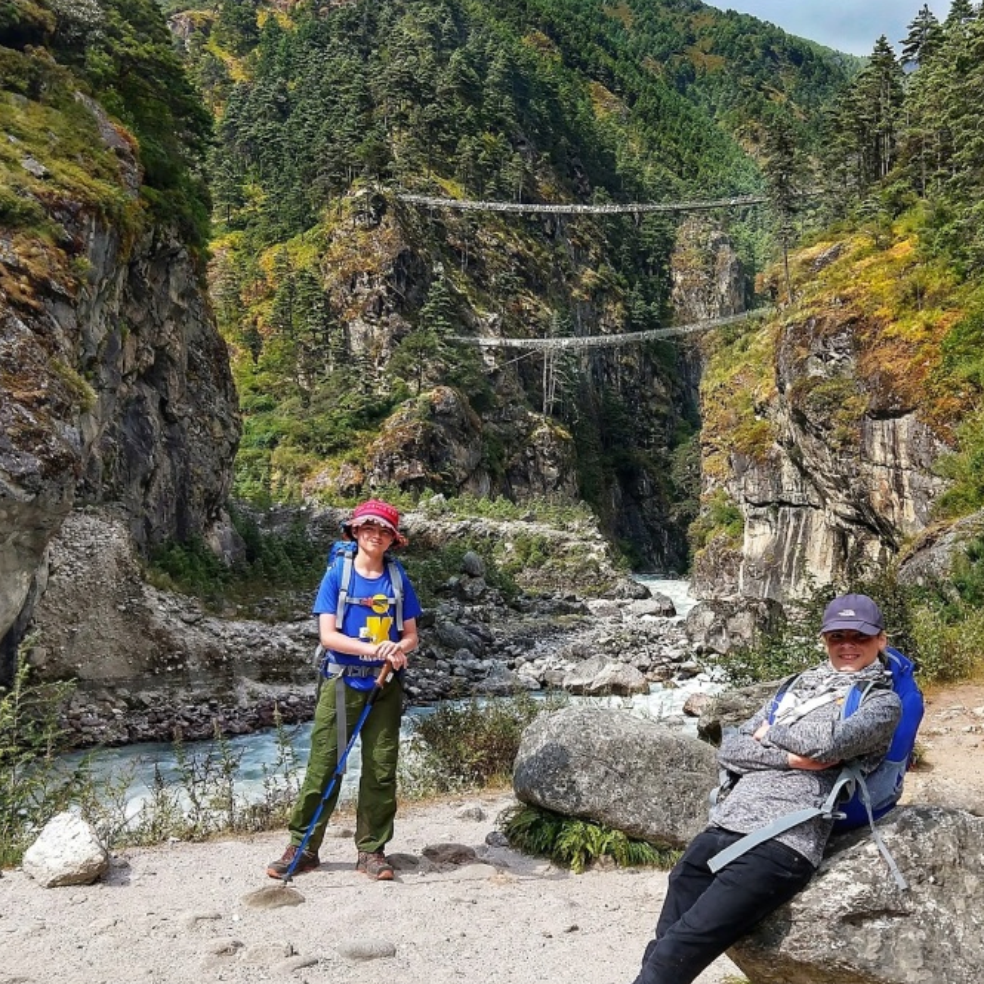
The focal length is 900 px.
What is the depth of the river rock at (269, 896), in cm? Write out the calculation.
Edges: (242, 902), (302, 895)
True span ~ 32.5 cm
Span in the image = sqrt((302 - 242)**2 + (902 - 895)**2) = 60 px
Depth = focal length * true span / span in the image = 900 * 32.5 / 60 = 487.5 cm
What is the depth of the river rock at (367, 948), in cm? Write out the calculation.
Edges: (337, 949), (396, 949)
True span ~ 27.9 cm
Span in the image = 396 - 337 = 59 px
Depth = focal length * true span / span in the image = 900 * 27.9 / 59 = 425.6 cm
